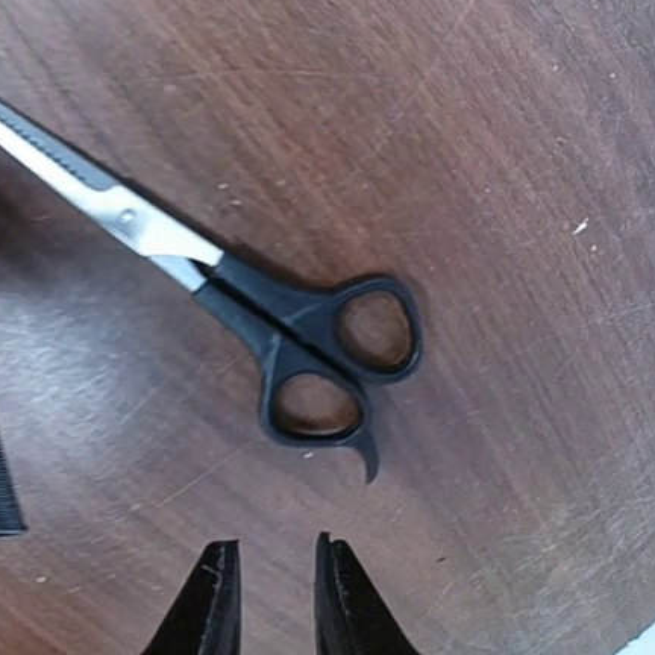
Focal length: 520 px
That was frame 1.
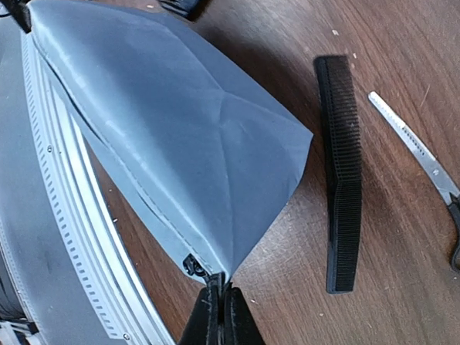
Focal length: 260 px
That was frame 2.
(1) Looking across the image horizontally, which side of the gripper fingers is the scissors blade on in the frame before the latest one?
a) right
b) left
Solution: b
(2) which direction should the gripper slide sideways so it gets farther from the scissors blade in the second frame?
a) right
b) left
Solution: b
